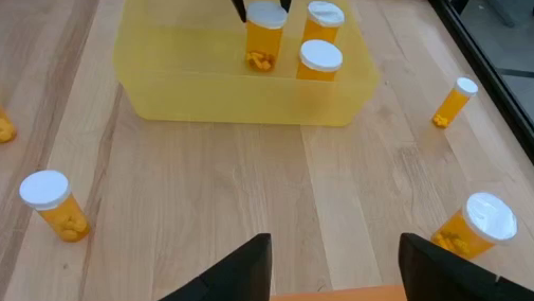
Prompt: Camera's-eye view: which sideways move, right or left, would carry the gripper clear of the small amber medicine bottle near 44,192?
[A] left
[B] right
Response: B

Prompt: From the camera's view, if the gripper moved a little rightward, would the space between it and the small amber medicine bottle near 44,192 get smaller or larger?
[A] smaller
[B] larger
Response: B

